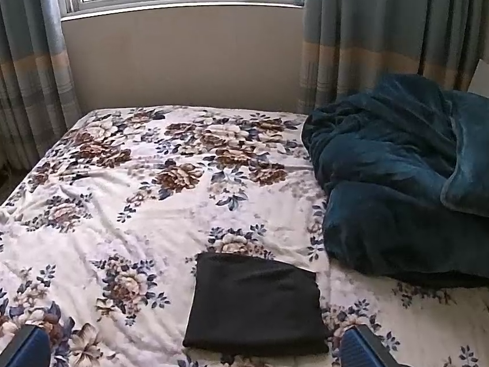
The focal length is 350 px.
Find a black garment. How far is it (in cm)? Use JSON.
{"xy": [253, 306], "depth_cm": 88.6}
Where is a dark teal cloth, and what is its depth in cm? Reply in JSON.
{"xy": [444, 189], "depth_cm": 80.0}
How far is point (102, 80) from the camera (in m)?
1.922
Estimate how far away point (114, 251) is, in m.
1.073
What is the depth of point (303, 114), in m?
1.641
